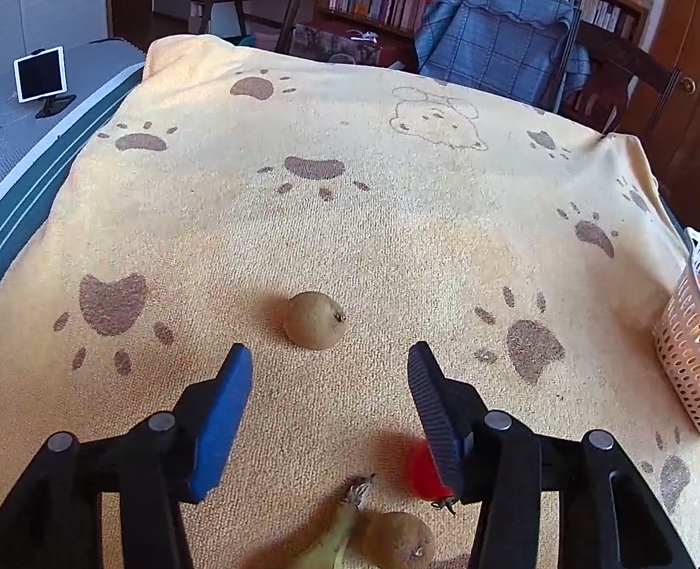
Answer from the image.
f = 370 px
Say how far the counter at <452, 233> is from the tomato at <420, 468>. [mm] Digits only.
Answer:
148
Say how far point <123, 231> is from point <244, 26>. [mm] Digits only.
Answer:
3097
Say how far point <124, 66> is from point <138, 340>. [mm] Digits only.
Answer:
1660
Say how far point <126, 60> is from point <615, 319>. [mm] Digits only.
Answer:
1907
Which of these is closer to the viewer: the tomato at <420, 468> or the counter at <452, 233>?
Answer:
tomato
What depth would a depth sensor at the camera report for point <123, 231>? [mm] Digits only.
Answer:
182
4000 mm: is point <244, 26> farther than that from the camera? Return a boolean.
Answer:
False
